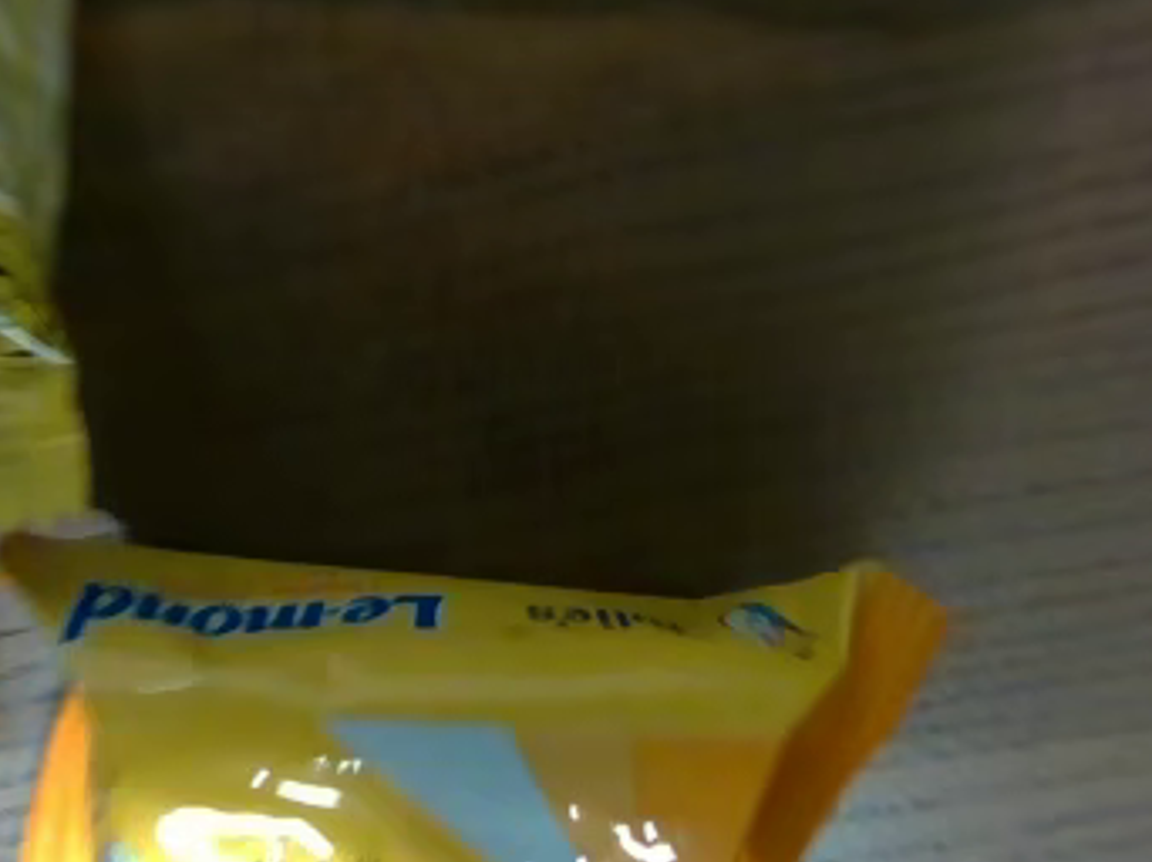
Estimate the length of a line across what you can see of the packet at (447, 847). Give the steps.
True span ≈ 6.8 cm
Opposite edges: (28, 832), (796, 860)
Apparent span = √((796 - 28)² + (860 - 832)²) = 769 px
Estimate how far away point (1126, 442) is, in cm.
10.1
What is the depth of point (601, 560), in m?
0.105
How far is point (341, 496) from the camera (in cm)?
10.3
